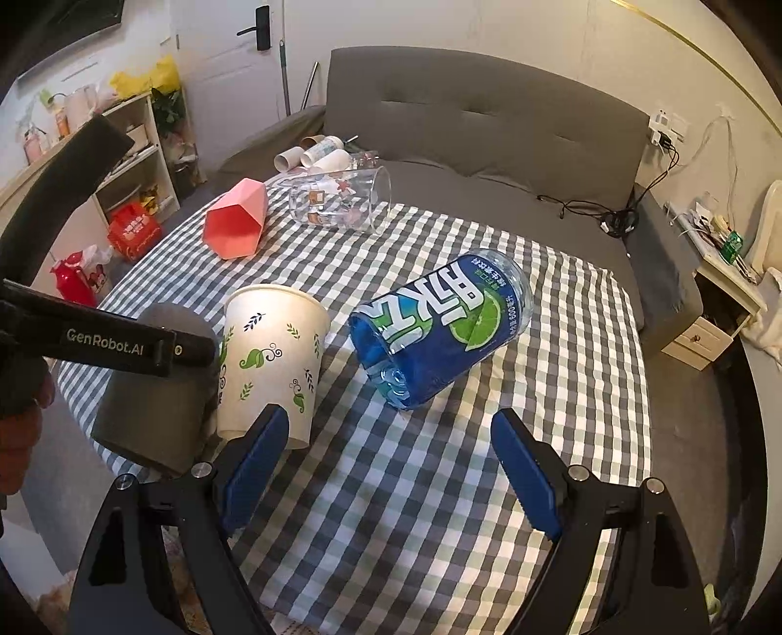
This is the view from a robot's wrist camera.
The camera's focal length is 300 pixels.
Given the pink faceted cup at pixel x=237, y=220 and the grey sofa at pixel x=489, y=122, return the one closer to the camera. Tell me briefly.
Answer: Looks like the pink faceted cup.
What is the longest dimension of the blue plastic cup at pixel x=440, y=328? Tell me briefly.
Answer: About 122 mm.
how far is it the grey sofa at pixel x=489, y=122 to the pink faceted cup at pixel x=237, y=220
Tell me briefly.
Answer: approx 890 mm
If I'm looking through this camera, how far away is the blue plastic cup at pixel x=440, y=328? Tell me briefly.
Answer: 151 mm.
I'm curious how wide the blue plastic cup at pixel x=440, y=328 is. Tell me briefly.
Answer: Around 59 mm, I'd say.
